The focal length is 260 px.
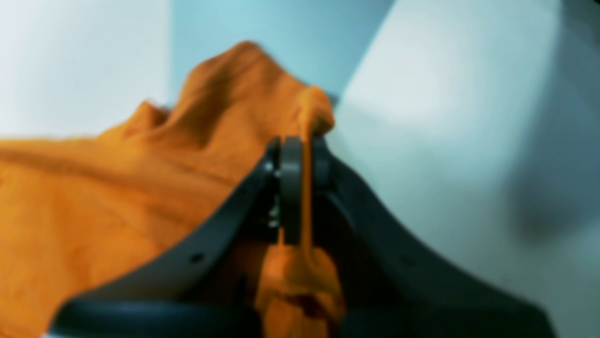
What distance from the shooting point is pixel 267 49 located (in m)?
0.18

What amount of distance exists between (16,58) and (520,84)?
428mm

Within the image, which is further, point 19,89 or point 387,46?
point 19,89

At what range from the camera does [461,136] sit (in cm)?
14.8

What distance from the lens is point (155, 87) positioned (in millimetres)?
204

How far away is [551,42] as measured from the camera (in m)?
0.14

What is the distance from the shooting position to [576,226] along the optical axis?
0.13 metres

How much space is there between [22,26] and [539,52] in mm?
442

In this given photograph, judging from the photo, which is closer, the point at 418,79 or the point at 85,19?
the point at 418,79

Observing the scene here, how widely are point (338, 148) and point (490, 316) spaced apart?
130 millimetres

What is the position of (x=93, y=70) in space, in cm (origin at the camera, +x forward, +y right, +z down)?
(22.3, -18.2, -8.7)

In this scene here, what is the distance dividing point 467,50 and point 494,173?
7.4cm

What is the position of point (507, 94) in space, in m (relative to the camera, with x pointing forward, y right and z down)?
(0.144, 0.117, -0.043)

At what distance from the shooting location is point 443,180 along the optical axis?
147 mm

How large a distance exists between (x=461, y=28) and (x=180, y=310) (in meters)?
0.19

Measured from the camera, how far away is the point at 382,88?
16.1 cm

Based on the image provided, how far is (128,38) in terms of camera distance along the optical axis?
0.22m

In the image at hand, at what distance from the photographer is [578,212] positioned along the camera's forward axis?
130mm

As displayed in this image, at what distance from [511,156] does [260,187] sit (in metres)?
0.14

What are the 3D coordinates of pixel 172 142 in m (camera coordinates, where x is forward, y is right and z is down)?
(0.167, -0.084, -0.018)
